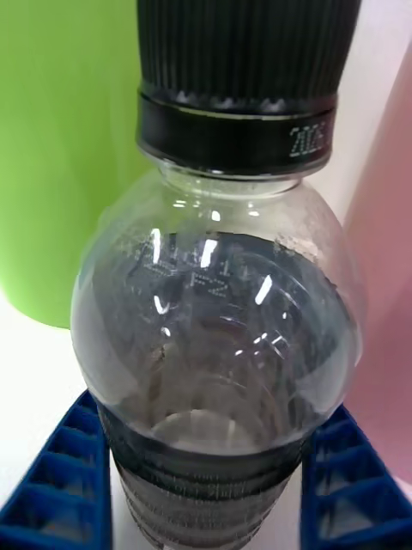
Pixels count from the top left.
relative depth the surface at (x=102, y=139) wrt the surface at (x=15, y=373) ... -2.2 inches.
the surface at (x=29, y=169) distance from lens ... 5.6 inches.
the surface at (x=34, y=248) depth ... 6.8 inches.
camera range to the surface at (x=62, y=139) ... 5.3 inches.
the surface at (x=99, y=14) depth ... 4.5 inches.
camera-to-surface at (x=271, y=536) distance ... 5.7 inches.
